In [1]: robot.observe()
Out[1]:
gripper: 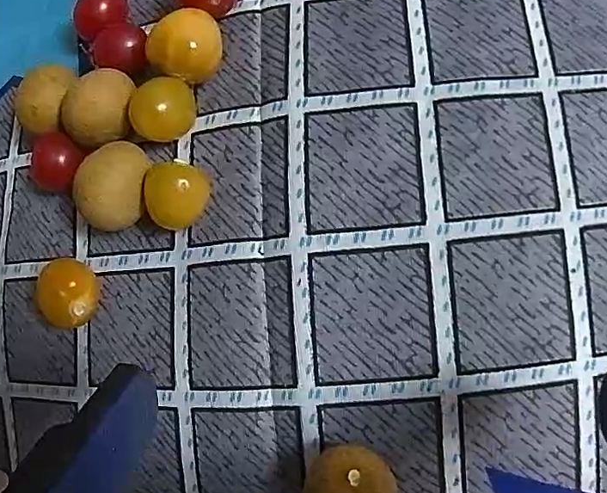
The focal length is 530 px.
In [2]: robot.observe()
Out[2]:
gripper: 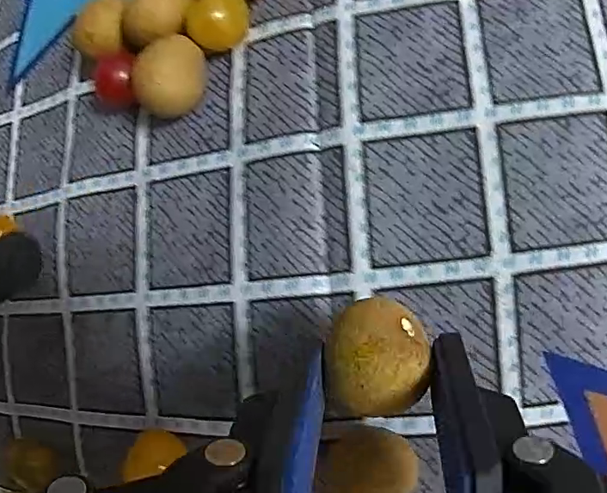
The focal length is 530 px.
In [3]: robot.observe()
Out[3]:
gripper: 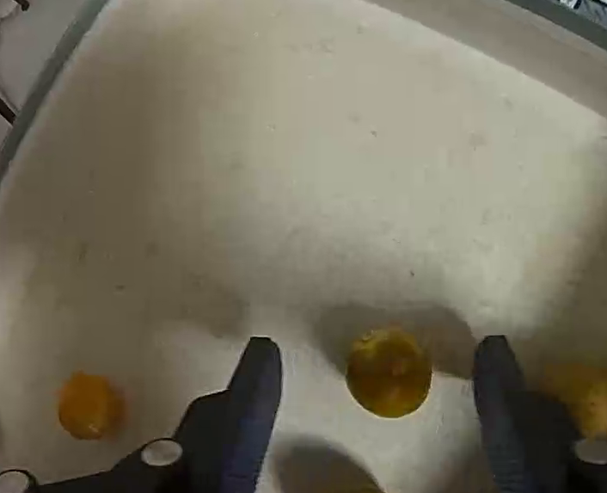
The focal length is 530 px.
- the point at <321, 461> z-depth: 14 cm
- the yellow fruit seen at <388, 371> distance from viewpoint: 12 cm
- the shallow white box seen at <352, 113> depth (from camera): 15 cm
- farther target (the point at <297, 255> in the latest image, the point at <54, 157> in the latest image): the point at <54, 157> in the latest image
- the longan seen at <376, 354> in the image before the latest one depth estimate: 11 cm
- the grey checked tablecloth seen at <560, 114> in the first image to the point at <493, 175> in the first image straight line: 3 cm
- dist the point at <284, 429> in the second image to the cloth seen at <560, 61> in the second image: 13 cm
